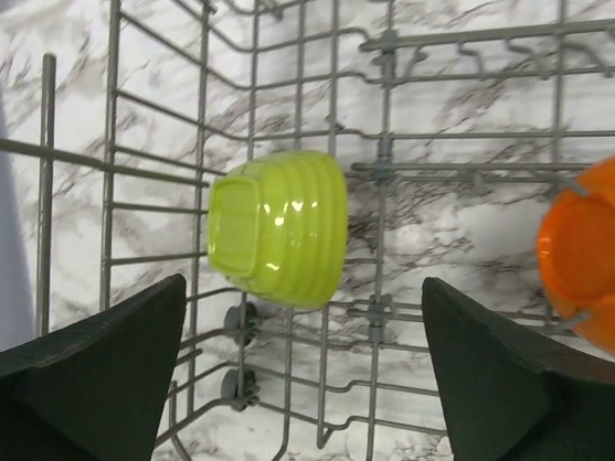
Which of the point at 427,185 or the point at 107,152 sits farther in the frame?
the point at 427,185

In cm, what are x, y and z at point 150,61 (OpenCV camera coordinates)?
(-14.8, -16.0, 41.3)

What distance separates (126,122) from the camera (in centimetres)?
42.1

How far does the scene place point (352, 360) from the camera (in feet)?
1.114

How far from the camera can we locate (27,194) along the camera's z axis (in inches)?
18.14

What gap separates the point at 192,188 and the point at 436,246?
0.716ft

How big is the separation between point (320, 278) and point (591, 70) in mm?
210

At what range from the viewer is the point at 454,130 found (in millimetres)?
319

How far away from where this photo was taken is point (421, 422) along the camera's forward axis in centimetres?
32.1

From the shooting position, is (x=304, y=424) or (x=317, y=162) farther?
(x=304, y=424)

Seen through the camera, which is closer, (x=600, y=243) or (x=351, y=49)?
(x=600, y=243)

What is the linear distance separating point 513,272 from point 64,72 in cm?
46.3

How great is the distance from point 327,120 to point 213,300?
0.597ft

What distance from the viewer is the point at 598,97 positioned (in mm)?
287

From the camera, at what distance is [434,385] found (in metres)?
0.319

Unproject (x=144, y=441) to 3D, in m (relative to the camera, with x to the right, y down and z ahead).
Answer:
(-0.043, 0.056, 0.116)

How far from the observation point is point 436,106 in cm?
32.3
